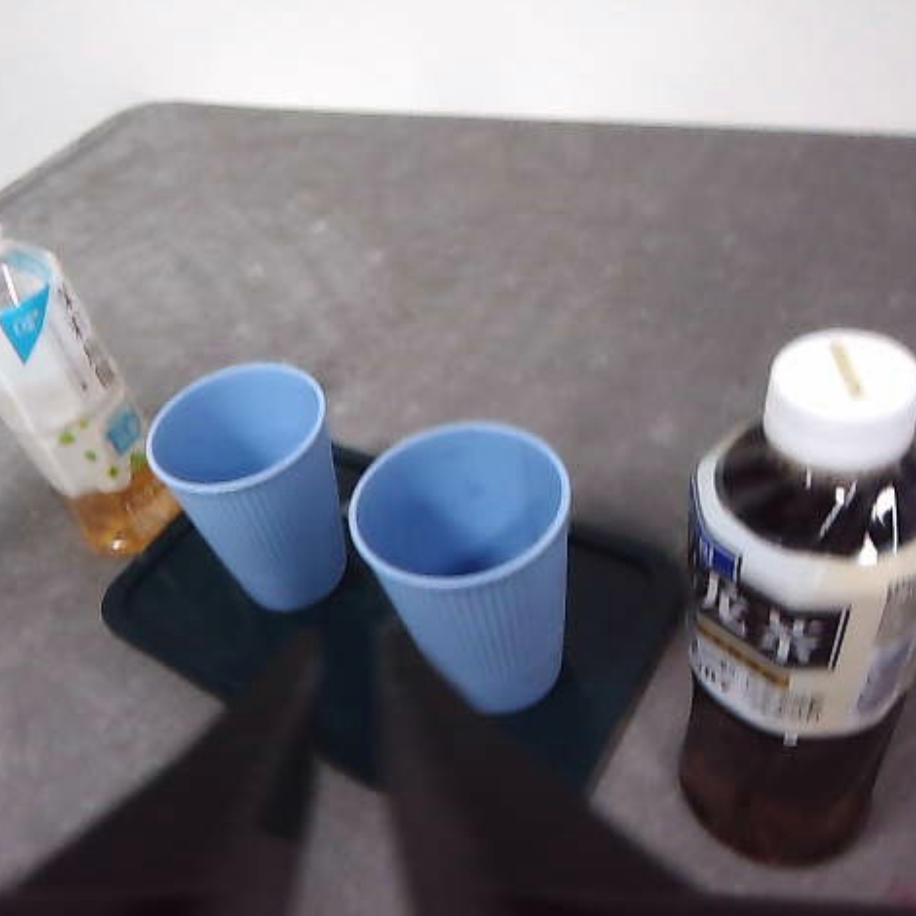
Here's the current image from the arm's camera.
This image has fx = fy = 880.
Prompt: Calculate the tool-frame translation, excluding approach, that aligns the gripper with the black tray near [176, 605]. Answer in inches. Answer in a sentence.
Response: The in-plane displacement from the gripper axis to the black tray near [176, 605] amounts to 3.5 inches left and 6.9 inches down.

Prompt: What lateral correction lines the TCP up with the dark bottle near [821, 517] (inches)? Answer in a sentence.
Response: The lateral shift required before the jaws line up with the dark bottle near [821, 517] is 4.4 inches right.

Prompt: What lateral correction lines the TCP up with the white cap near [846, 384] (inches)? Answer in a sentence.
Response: The lateral shift required before the jaws line up with the white cap near [846, 384] is 4.5 inches right.

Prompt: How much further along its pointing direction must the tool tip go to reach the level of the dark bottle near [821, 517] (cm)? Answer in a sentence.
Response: The gripper's remaining advance to be level with the dark bottle near [821, 517] is 8.4 centimeters.

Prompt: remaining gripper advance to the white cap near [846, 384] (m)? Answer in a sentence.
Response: The fingertips would come level with the white cap near [846, 384] after a forward move of 0.089 meters.

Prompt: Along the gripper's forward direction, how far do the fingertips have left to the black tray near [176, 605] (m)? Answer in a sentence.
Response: The remaining forward travel before the fingers are even with the black tray near [176, 605] is 0.299 meters.

